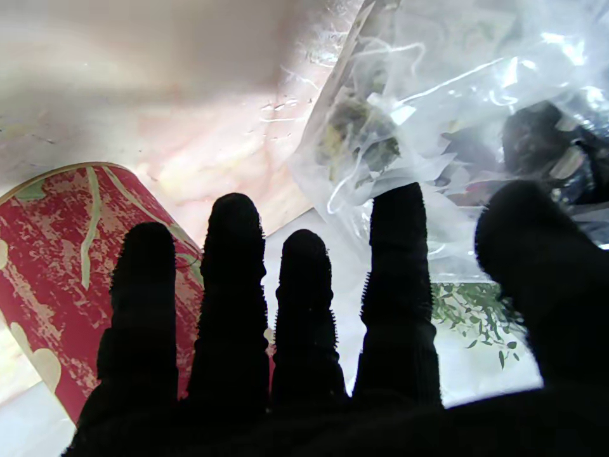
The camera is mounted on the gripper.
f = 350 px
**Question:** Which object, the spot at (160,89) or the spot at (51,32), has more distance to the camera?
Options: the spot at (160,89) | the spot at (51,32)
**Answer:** the spot at (160,89)

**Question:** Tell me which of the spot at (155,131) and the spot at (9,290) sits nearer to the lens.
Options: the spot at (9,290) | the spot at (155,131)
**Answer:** the spot at (9,290)

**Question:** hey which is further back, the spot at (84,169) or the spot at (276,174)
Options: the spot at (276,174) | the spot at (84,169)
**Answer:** the spot at (276,174)

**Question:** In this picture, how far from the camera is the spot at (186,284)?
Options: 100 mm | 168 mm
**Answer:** 168 mm

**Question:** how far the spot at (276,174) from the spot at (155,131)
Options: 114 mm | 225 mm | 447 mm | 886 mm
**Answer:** 225 mm

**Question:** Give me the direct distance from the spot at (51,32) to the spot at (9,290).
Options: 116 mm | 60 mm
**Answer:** 116 mm

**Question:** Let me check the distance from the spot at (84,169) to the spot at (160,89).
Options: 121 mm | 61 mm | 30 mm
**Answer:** 61 mm

